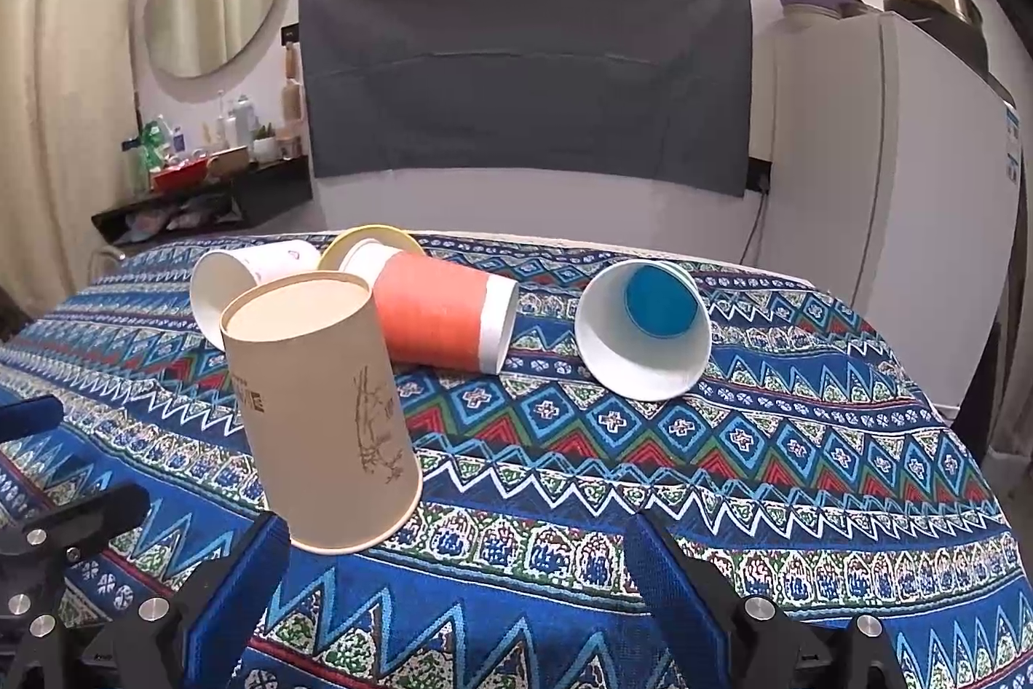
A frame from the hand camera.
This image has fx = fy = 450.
If this photo were placed immediately to the left of another photo, would the tan cup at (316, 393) be closer to the join than to this photo's outer edge? -> no
If the image were flipped top to bottom before planning, on which side, left or right, would the tan cup appear? -> left
